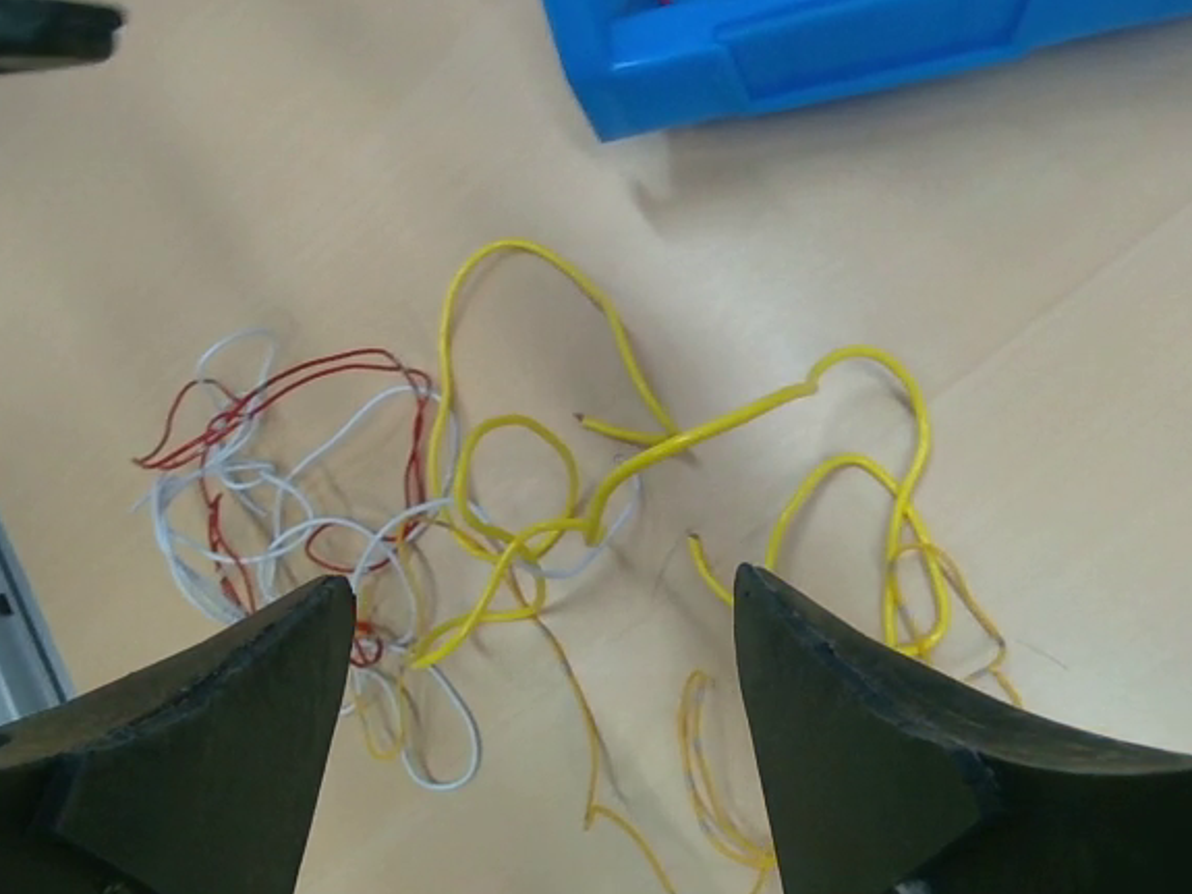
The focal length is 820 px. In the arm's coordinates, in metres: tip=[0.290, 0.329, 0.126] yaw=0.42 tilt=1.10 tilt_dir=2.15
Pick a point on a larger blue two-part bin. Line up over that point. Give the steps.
Larger blue two-part bin: pixel (739, 46)
Spot straight below the gripper: (659, 609)
Offset right in the image: about 0.039 m
Offset up in the image: about 0.133 m
Image right, in the arm's axes = (cos(yaw), sin(yaw)) = (cos(0.42), sin(0.42)) = (0.913, 0.408)
Image up, in the arm's axes = (-sin(yaw), cos(yaw)) = (-0.408, 0.913)
Move = offset right * image right + offset up * image up = 0.039 * (0.913, 0.408) + 0.133 * (-0.408, 0.913) = (-0.019, 0.137) m
Goal = tip + move = (0.290, 0.329) + (-0.019, 0.137) = (0.271, 0.466) m
Length of the move = sqrt((-0.019)^2 + 0.137^2) = 0.138 m
Lined up before moving (within 0.02 m)? 0.138 >= 0.02, so no
